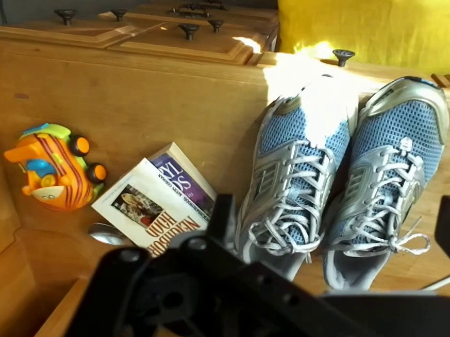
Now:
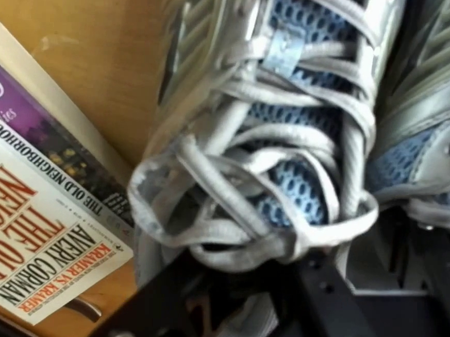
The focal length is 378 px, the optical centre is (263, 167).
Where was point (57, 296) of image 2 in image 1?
hidden
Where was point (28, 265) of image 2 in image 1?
hidden
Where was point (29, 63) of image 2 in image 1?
[196, 173]
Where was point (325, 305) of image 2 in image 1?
on the gripper
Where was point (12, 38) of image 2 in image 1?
[190, 163]
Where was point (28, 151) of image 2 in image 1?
[197, 209]
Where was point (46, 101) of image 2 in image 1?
[204, 189]
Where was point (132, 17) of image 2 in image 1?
[238, 154]
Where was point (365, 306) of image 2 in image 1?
on the gripper
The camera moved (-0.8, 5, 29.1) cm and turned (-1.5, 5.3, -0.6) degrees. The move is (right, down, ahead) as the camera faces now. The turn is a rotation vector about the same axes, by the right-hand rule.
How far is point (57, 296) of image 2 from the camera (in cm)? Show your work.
Match in image 1: hidden, so can't triangulate
Depth ≈ 24.9 cm
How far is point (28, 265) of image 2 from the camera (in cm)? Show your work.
Match in image 1: hidden, so can't triangulate
Depth ≈ 23.6 cm
